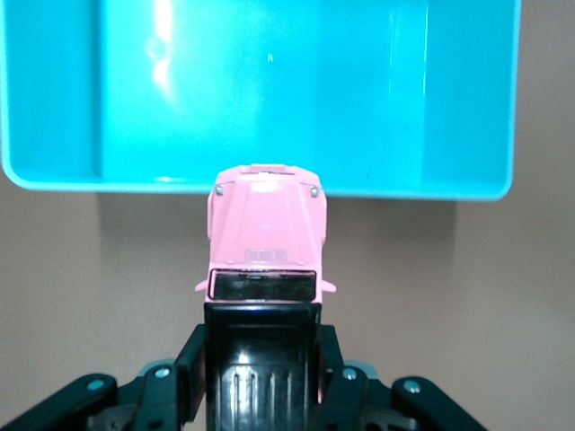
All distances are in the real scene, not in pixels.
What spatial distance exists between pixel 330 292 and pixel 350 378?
0.733ft

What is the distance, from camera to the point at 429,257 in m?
0.350

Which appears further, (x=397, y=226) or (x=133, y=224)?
(x=397, y=226)

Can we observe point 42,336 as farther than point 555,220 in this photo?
No

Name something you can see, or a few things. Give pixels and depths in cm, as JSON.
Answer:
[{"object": "pink jeep toy", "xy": [267, 236], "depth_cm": 14.8}, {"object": "turquoise bin", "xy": [269, 91], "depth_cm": 31.4}]

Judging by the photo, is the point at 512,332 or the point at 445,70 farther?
the point at 512,332

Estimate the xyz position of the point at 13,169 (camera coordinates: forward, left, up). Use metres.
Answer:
(0.199, 0.159, 0.028)

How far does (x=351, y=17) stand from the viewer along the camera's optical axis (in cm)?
32.4

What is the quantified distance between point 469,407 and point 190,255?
1.088 ft

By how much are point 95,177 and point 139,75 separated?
94 millimetres

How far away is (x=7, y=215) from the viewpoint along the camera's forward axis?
283 mm

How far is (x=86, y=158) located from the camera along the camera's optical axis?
281 millimetres

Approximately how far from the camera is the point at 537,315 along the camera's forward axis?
1.234 ft

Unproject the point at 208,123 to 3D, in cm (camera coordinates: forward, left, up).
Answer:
(30.6, 7.1, 8.3)

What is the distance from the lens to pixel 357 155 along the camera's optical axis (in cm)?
33.1

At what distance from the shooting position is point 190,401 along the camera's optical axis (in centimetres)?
12.4

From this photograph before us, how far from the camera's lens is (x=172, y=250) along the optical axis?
0.307 m

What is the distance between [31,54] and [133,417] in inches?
8.85
